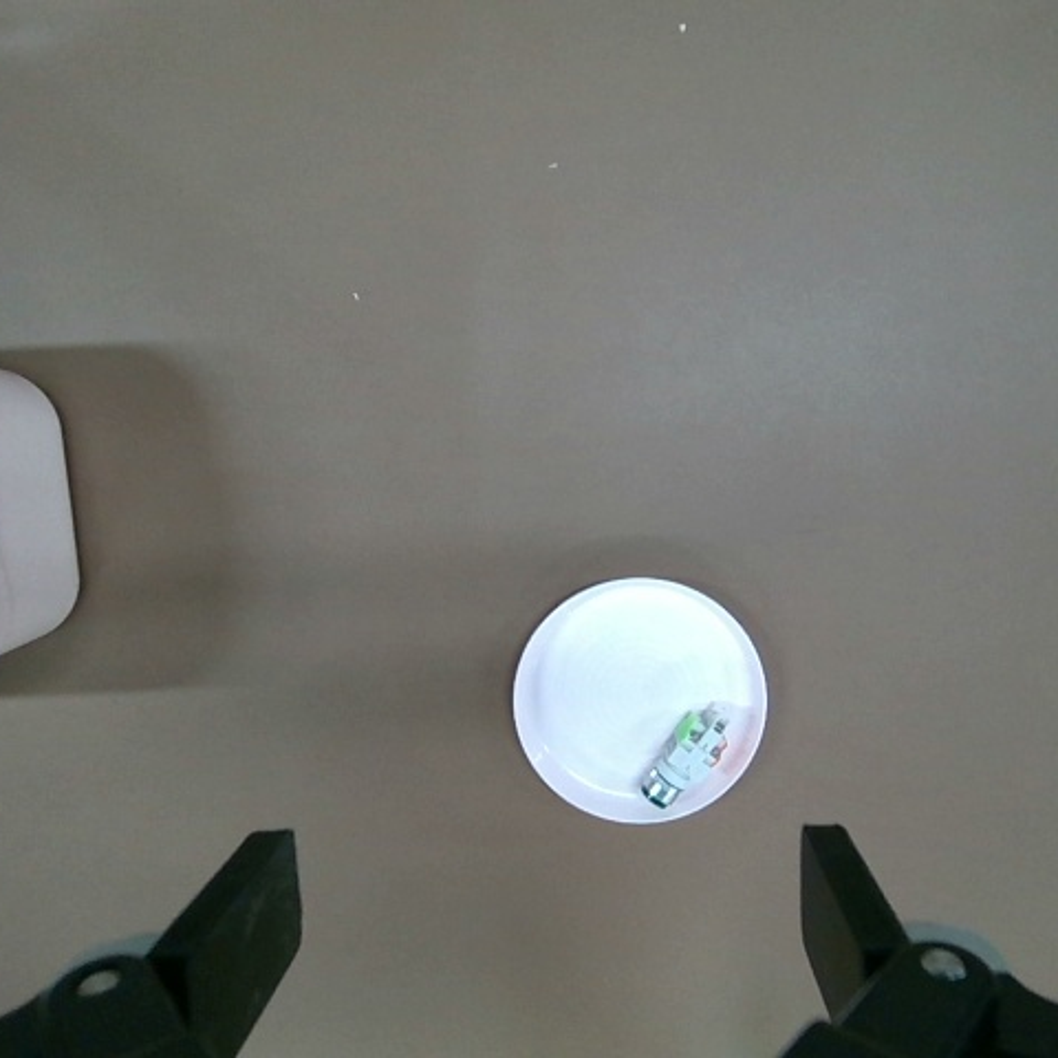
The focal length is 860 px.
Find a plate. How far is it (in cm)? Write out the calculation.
Location: (638, 651)
Endpoints: (514, 700), (765, 700)
Span in the image = 765 - 514 = 251 px
Physical span ~ 18.3 cm
Distance from the camera = focal length * physical span / span in the image = 860 * 18.3 / 251 = 62.7 cm
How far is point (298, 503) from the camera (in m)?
0.624
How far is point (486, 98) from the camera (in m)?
0.587
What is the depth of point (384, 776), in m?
0.648
